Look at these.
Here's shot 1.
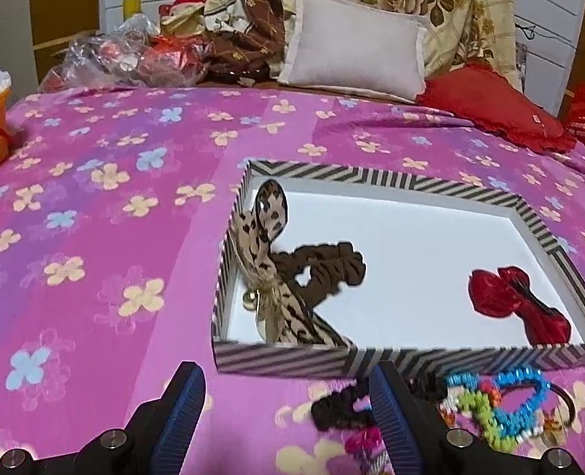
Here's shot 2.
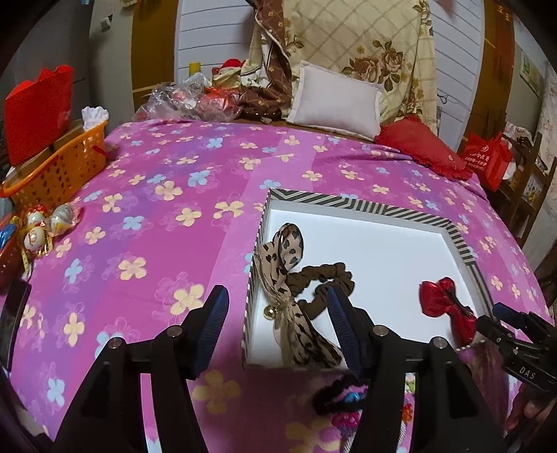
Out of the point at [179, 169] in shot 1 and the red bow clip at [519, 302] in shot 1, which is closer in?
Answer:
The red bow clip at [519, 302] in shot 1
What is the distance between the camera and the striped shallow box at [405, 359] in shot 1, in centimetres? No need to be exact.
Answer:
About 19 centimetres
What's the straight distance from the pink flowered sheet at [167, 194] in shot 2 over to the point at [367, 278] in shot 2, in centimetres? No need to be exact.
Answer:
About 32 centimetres
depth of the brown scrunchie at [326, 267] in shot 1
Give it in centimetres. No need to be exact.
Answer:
About 27 centimetres
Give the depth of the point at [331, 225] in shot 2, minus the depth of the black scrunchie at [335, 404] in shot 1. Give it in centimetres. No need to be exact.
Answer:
11 centimetres
